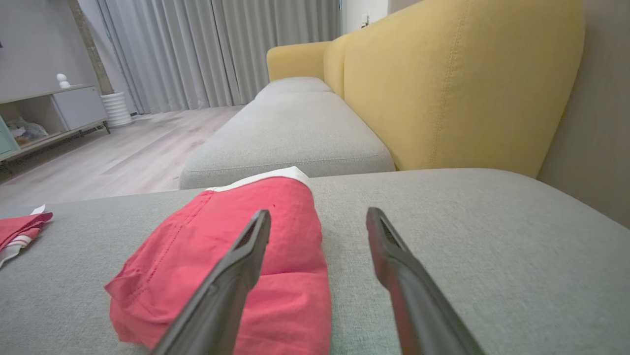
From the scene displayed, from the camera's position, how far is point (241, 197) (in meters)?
0.236

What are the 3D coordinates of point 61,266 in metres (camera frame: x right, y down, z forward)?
(-0.272, 0.074, 0.247)

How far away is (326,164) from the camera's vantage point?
0.591 meters

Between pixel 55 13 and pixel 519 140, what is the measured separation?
3817mm

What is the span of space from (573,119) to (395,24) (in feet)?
1.619

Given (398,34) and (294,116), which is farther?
(294,116)

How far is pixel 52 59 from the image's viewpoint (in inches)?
85.14

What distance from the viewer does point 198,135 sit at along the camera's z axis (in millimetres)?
2146

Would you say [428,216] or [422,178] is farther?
[422,178]

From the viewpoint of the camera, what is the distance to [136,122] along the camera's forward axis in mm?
2891

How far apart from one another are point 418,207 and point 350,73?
116.3 cm

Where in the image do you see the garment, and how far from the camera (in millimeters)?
(289, 230), 202 millimeters

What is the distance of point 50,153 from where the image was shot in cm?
205.1

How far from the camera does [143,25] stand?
2.894 m

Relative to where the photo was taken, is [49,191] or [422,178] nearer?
[422,178]

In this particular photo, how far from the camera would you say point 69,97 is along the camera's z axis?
2006 millimetres

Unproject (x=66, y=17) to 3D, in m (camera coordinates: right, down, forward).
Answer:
(-2.556, -1.841, 2.296)

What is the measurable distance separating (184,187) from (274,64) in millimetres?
2520
